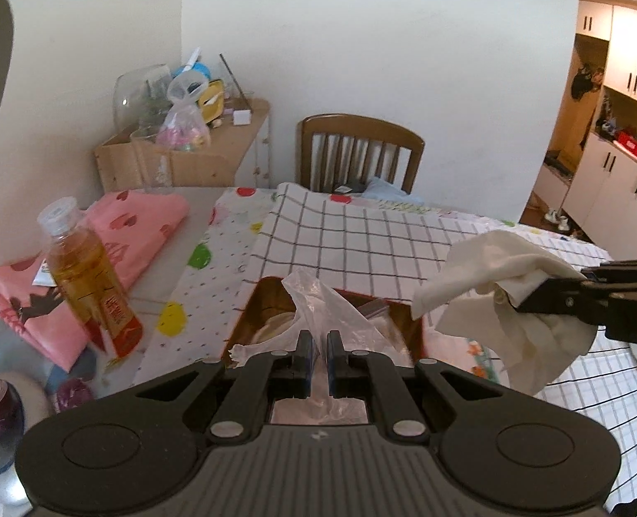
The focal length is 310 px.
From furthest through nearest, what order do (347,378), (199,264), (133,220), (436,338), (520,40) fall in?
(520,40), (133,220), (199,264), (436,338), (347,378)

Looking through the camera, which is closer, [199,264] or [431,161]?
[199,264]

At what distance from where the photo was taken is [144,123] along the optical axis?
0.550 meters

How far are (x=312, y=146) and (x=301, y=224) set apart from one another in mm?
700

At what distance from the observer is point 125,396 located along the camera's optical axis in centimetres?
6.3

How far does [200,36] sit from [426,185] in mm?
1104

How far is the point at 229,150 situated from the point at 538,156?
1348 millimetres

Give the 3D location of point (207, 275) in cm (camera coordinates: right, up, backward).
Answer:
(-15.4, -2.3, -41.3)

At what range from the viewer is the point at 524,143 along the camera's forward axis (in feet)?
3.634

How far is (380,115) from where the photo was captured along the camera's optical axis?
1.087 meters

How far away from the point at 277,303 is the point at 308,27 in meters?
1.009

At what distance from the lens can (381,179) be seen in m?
1.116

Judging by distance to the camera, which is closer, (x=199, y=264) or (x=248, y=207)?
(x=199, y=264)

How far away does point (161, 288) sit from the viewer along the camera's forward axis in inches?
15.08

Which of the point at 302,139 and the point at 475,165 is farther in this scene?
the point at 475,165

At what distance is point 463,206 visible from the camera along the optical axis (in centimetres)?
133.3

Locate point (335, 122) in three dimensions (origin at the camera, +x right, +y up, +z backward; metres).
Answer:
(0.062, 0.484, -1.034)

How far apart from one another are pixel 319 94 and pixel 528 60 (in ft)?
2.978

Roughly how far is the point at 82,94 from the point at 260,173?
610 millimetres

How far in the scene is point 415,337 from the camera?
0.997ft

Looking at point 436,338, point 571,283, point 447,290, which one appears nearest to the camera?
point 571,283

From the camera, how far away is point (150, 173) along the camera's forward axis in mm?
564

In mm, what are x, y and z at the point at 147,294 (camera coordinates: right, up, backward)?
(-230, -47, -373)
